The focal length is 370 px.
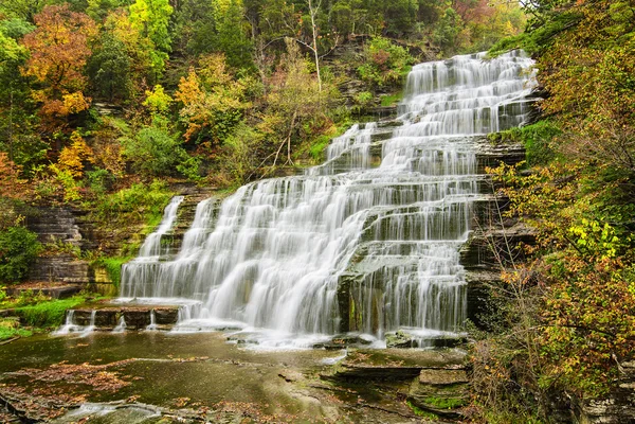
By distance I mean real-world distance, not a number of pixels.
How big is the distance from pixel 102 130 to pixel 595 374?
2675cm

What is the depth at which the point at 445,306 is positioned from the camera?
9273 millimetres

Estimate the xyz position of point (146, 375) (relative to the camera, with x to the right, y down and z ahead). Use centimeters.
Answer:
(-356, 340, 778)

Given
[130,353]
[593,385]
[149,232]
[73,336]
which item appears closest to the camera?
[593,385]

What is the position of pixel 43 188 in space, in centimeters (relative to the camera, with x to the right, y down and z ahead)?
(-1359, -118, 1856)

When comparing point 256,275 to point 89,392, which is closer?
point 89,392

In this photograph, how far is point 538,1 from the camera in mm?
8727

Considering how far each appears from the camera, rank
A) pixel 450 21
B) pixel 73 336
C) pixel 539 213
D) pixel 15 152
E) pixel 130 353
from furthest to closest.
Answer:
1. pixel 450 21
2. pixel 15 152
3. pixel 73 336
4. pixel 130 353
5. pixel 539 213

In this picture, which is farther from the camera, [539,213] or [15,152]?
[15,152]

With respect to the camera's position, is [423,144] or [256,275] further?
[423,144]

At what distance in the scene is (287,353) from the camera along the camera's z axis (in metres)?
9.05

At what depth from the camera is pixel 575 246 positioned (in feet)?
15.8

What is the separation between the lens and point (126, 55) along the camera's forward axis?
2562cm

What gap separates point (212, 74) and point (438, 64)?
53.0 ft

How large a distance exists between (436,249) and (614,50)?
597 cm

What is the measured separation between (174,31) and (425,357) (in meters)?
35.3

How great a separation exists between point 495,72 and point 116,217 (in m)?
23.6

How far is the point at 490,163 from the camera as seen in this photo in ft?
47.0

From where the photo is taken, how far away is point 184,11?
3412 cm

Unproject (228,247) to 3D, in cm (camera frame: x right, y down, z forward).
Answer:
(-368, 146, 1538)

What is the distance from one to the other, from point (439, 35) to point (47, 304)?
3462cm

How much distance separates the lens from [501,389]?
5.75 meters

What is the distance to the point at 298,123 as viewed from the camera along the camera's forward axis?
23344 millimetres
